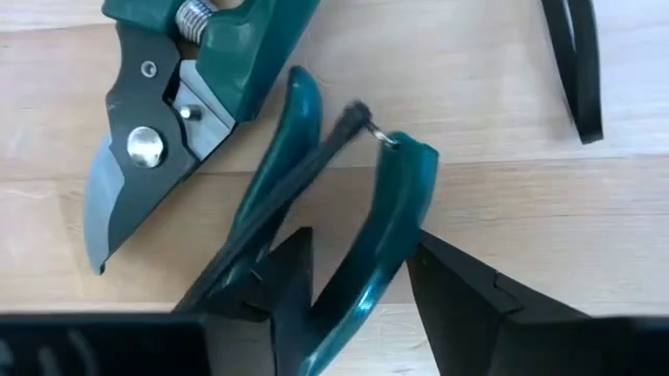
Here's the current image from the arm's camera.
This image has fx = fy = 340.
From the look of it, the point at (398, 334) is 10.5 cm from the camera.
From the look of it, the point at (498, 136) is 8.9 cm from the camera.
The point at (501, 133) sits 8.9 cm from the camera.
The photo places the point at (81, 213) at a depth of 10.4 cm.
The distance from the camera to the point at (520, 146) is 8.9 cm.
The scene depth at the point at (603, 121) is 8.6 cm.
The depth of the point at (373, 89) is 8.9 cm.
